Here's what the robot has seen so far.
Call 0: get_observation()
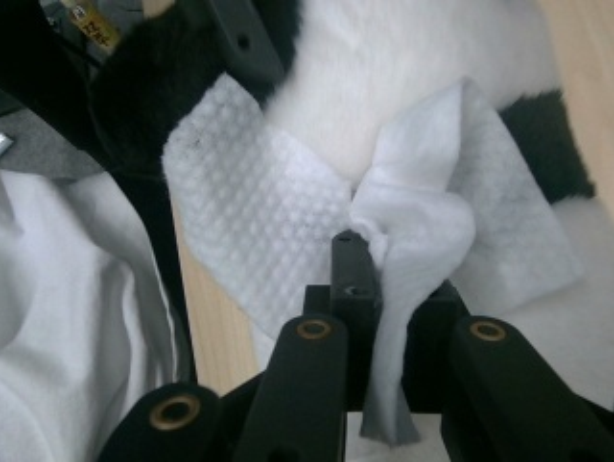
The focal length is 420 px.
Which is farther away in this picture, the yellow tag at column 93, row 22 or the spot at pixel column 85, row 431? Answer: the yellow tag at column 93, row 22
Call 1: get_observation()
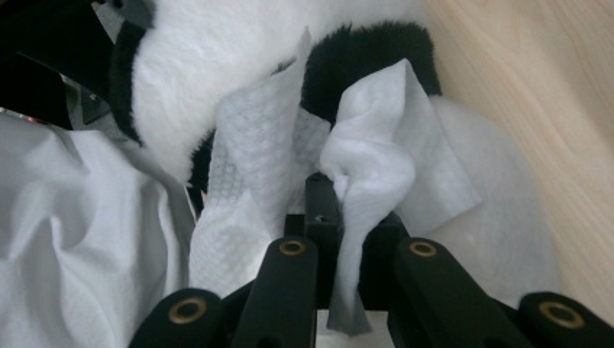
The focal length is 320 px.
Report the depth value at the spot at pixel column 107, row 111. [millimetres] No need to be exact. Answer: 1211 mm
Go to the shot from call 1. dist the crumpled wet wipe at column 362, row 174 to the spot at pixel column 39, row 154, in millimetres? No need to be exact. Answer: 360 mm
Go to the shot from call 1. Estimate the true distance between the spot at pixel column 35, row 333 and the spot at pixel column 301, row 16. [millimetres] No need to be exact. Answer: 307 mm
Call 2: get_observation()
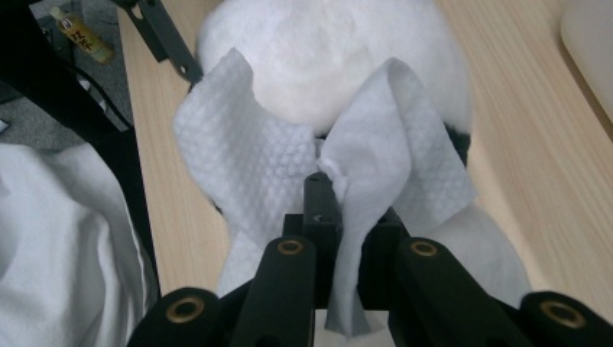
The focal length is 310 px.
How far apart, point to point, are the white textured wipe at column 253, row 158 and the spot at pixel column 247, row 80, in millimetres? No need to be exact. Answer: 26 mm
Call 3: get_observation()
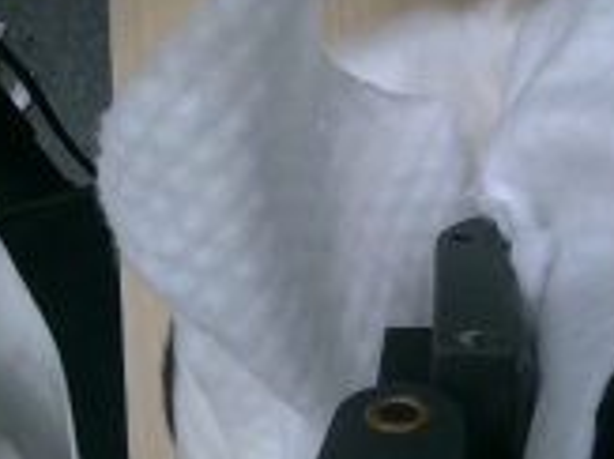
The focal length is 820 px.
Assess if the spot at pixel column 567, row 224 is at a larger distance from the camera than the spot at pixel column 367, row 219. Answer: no
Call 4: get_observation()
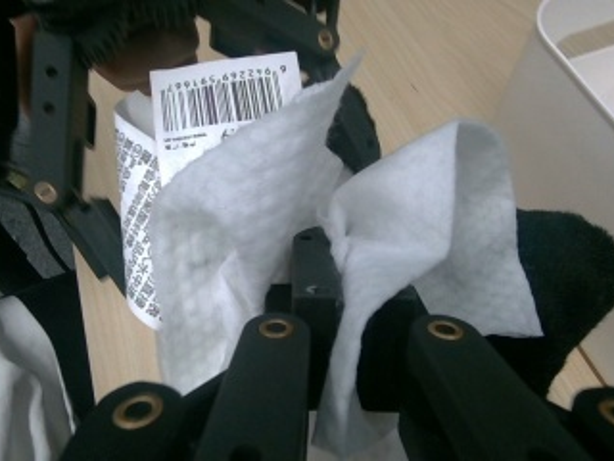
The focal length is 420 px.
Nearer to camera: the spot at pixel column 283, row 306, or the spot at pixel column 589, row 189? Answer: the spot at pixel column 283, row 306
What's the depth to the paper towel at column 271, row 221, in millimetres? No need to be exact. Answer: 93 mm
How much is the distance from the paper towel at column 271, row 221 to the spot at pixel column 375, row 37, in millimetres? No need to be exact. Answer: 413 mm
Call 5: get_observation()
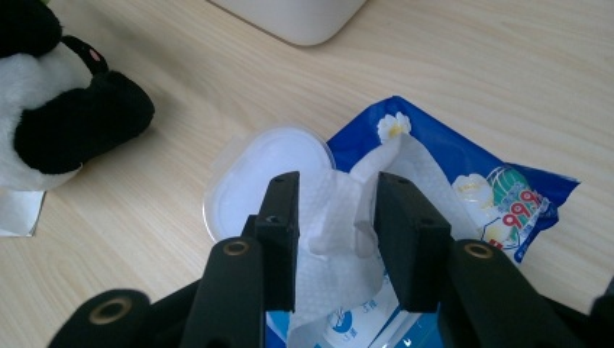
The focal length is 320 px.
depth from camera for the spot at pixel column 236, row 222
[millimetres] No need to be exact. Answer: 186 mm
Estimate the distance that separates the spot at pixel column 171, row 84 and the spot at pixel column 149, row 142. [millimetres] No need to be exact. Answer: 58 mm
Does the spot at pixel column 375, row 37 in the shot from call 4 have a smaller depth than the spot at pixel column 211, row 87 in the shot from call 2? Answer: no
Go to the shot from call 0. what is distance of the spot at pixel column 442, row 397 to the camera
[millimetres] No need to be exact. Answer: 74 mm
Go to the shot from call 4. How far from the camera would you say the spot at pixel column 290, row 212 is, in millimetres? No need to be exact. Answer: 95 mm
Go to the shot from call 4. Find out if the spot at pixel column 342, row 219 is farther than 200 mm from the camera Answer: no
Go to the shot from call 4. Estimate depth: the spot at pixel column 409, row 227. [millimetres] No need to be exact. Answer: 87 mm
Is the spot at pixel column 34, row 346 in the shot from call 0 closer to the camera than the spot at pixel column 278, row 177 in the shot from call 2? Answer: no
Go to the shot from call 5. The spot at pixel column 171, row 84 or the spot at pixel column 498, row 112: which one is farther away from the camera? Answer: the spot at pixel column 171, row 84
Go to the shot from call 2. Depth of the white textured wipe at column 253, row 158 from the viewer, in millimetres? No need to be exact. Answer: 106 mm
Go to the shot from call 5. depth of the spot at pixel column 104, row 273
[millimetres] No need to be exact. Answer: 237 mm
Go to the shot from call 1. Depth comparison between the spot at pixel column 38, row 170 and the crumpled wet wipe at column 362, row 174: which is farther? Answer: the spot at pixel column 38, row 170
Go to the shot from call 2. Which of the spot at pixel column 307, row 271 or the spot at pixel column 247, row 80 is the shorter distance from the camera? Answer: the spot at pixel column 307, row 271
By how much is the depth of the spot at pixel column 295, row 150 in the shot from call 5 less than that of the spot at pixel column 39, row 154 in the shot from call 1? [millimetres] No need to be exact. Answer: 121 mm
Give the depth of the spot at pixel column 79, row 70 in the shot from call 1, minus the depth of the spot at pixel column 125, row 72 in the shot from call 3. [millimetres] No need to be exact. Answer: 109 mm
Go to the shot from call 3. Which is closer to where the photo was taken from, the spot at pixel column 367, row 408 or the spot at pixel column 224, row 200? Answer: the spot at pixel column 367, row 408
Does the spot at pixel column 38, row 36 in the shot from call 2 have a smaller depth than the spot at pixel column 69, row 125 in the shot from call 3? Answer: yes
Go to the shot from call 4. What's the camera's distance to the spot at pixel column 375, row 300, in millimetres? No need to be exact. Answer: 79 mm
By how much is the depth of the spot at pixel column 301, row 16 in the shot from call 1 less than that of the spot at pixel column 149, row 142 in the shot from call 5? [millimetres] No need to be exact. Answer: 162 mm
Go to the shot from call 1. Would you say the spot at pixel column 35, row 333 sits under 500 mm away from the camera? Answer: yes
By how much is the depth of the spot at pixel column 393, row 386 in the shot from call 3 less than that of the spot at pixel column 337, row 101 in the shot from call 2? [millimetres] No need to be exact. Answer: 35 mm
